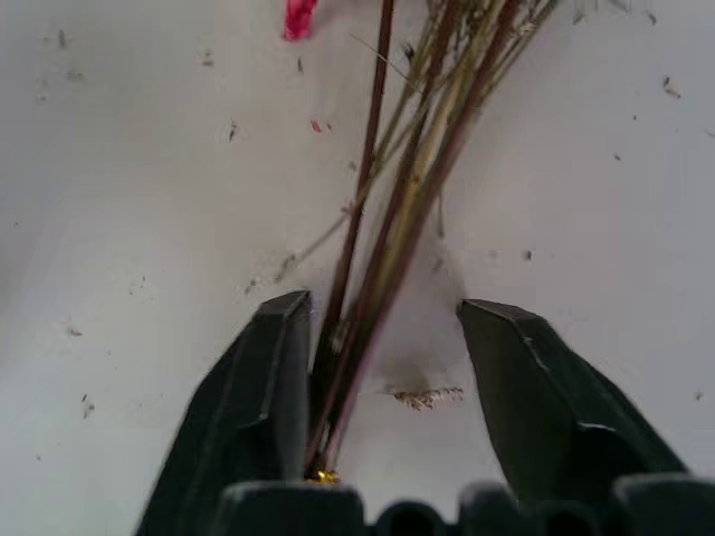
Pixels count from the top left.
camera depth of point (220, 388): 7 cm
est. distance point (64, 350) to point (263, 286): 6 cm
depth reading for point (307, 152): 11 cm
